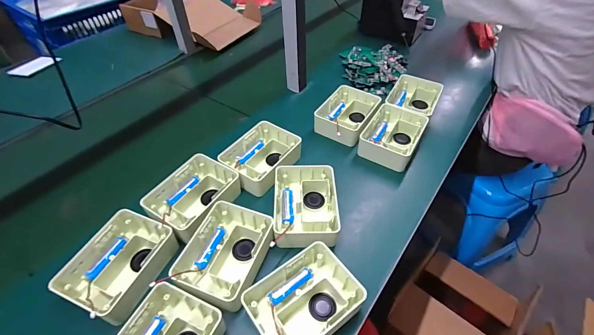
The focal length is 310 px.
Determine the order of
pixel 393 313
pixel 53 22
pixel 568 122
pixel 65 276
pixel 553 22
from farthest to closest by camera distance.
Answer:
pixel 53 22
pixel 393 313
pixel 568 122
pixel 553 22
pixel 65 276

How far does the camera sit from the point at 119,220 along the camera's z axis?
49.6cm

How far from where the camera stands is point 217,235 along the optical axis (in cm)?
49.8

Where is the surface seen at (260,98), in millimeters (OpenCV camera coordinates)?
(-97, -185, 829)

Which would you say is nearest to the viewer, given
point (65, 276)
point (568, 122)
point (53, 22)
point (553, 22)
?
point (65, 276)

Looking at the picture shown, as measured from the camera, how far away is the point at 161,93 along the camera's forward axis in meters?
1.003

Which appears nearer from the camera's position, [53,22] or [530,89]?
[530,89]

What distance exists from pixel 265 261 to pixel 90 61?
1.081 metres

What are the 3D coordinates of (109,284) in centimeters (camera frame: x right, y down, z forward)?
(-28.0, 17.4, 46.2)

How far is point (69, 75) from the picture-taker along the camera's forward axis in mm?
1057

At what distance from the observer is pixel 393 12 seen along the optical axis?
3.043 feet

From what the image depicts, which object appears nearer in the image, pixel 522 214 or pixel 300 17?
pixel 300 17

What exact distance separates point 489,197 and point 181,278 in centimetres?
91.1

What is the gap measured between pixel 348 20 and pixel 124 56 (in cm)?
90.6

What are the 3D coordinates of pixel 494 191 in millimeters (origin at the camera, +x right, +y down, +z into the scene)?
(595, 72, 933)

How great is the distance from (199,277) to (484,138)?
79.8cm

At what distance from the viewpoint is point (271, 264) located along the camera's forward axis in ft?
1.627

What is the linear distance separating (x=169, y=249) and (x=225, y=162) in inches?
7.19

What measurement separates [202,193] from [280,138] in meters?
0.195

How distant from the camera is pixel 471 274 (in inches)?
37.45

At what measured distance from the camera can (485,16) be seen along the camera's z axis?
707 millimetres

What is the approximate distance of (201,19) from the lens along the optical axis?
44.57 inches

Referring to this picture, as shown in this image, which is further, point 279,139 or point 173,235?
point 279,139
